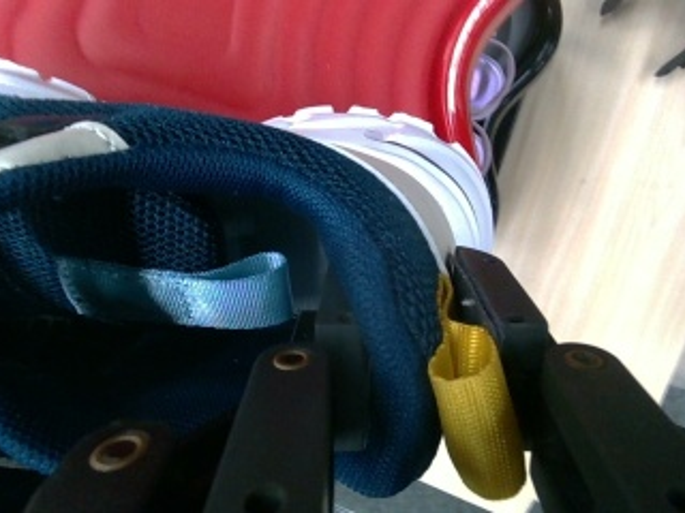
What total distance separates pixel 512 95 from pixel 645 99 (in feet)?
0.55

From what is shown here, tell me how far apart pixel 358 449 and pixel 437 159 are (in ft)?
0.34

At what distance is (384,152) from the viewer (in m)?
0.15

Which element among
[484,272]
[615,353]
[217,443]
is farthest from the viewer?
[615,353]

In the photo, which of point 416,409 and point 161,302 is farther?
point 161,302

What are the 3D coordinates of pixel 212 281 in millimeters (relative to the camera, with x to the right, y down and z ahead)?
(-27, 5, 98)

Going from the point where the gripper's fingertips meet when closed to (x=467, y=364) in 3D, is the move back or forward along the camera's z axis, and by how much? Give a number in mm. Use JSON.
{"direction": "back", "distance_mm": 34}

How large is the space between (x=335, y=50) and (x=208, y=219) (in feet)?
0.56

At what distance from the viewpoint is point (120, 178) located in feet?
0.28

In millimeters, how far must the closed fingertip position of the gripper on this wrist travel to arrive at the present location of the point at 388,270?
31

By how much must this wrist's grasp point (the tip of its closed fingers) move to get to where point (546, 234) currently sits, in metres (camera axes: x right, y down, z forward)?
(0.208, -0.032, 0.384)

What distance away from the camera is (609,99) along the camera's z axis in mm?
460

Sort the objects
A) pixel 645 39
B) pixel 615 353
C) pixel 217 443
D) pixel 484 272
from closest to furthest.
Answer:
pixel 217 443
pixel 484 272
pixel 645 39
pixel 615 353

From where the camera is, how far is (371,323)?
0.08 metres

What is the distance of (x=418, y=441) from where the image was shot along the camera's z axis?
0.08 metres

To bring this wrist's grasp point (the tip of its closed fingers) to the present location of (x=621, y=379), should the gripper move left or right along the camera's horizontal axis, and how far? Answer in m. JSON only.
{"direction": "right", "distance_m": 0.025}

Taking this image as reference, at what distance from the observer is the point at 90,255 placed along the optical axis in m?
0.10

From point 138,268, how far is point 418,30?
181 mm

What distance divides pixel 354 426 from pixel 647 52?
1.722 ft

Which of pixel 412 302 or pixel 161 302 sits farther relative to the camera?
pixel 161 302

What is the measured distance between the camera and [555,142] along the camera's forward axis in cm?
48.2

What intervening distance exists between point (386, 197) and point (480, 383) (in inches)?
1.51

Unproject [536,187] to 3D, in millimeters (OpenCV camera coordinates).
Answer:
(211, -76, 494)

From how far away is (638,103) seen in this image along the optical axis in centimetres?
45.1

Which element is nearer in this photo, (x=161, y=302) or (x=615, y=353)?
(x=161, y=302)

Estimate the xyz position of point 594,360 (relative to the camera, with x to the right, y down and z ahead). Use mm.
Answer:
(40, 16, 71)

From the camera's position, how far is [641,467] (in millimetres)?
50
